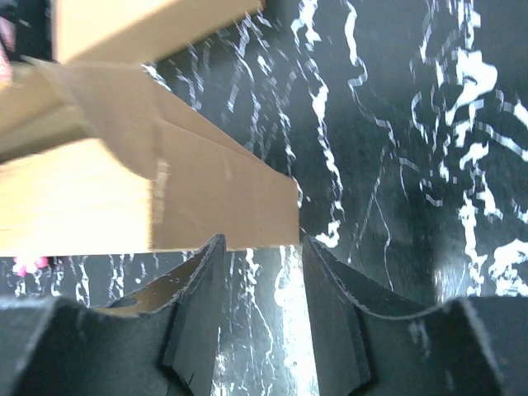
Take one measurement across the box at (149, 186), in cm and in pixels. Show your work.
Physical size ≈ 7.8 cm
Endpoints: (149, 77), (149, 251)
Apparent size = 251 - 77 = 174 px
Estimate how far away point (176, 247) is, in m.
0.152
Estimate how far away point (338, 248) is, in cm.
28.4
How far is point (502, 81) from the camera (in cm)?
24.1
